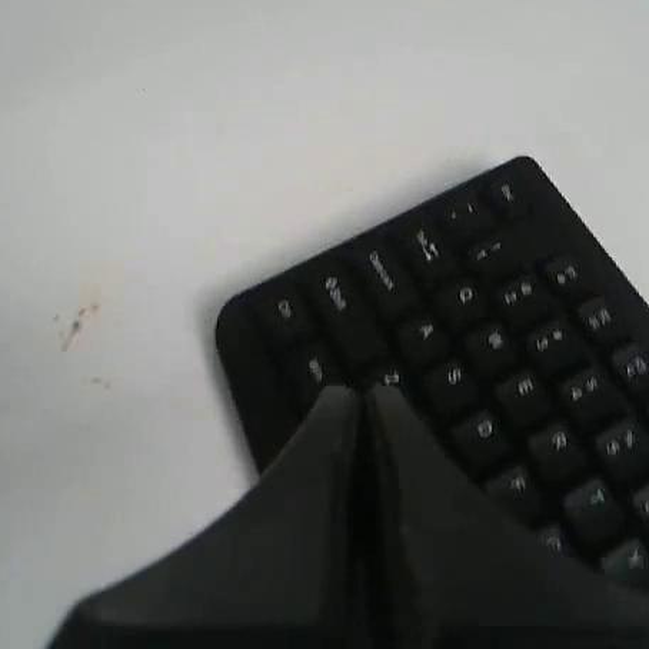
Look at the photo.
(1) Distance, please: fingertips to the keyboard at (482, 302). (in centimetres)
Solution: 13.7 centimeters in a straight line.
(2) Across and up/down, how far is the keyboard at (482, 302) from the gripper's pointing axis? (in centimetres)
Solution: It's 4.6 centimeters right and 2.1 centimeters down.
